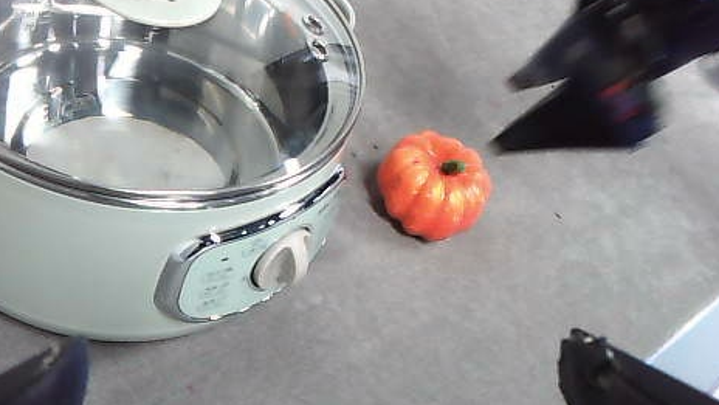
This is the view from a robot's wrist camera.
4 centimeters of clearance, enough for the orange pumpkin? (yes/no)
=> No.
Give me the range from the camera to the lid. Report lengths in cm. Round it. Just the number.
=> 45
